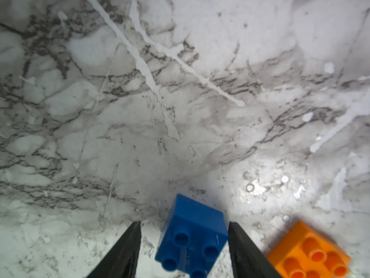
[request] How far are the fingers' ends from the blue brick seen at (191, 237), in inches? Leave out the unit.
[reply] 1
